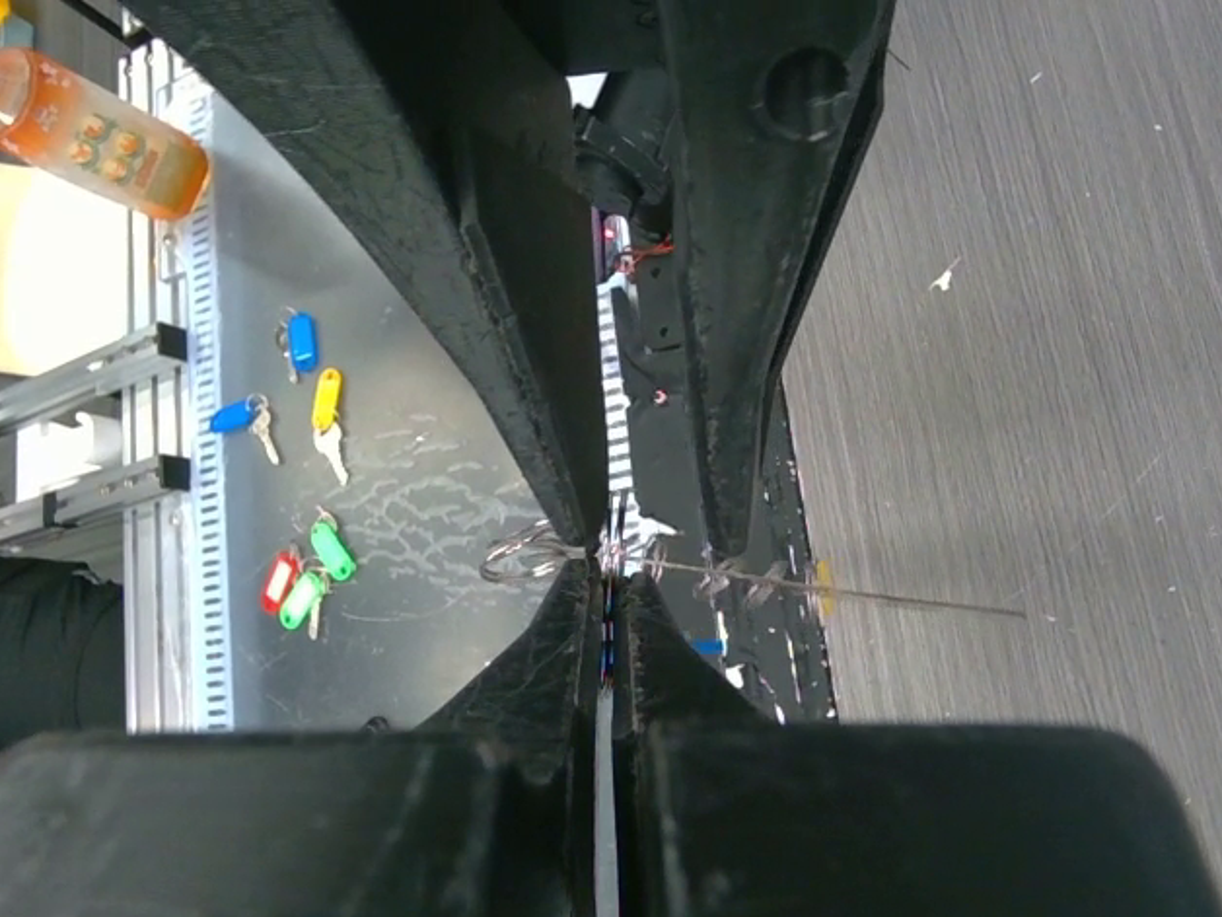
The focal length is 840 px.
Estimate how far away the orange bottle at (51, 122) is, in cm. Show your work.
True size ~ 7.4 cm
Edges: (31, 164), (76, 75)
Apparent size = sqrt((76 - 31)**2 + (164 - 75)**2) = 100 px
Depth = focal length * true size / apparent size = 840 * 7.4 / 100 = 62.2 cm
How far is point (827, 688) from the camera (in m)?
0.470
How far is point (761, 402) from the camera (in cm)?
10.9
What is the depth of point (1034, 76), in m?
0.461
